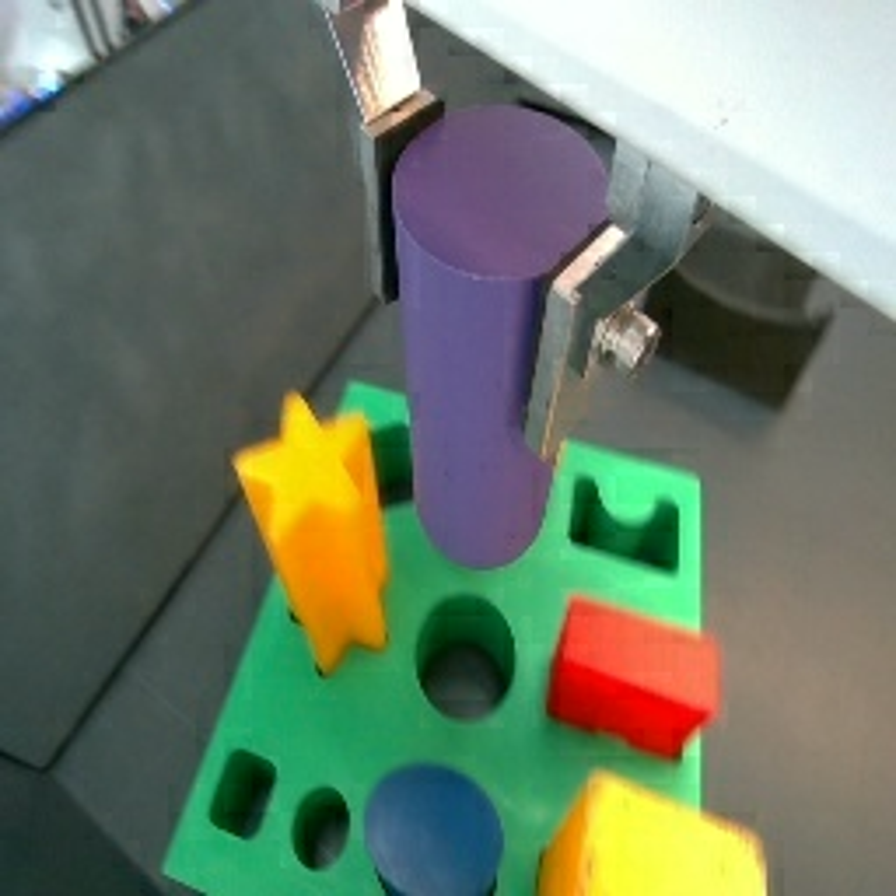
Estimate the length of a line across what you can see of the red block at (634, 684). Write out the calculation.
True span ≈ 5.1 cm
Opposite edges: (619, 738), (654, 621)
Span in the image = √((654 − 619)² + (738 − 621)²) = 122 px
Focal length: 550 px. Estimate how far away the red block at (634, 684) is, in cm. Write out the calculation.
Depth = focal length × true span ÷ span in the image = 550 × 5.1 ÷ 122 = 23.0 cm
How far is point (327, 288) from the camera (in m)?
0.448
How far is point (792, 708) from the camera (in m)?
0.316
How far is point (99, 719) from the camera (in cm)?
32.1
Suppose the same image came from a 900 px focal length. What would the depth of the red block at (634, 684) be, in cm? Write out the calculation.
Depth = focal length × true span ÷ span in the image = 900 × 5.1 ÷ 122 = 37.6 cm
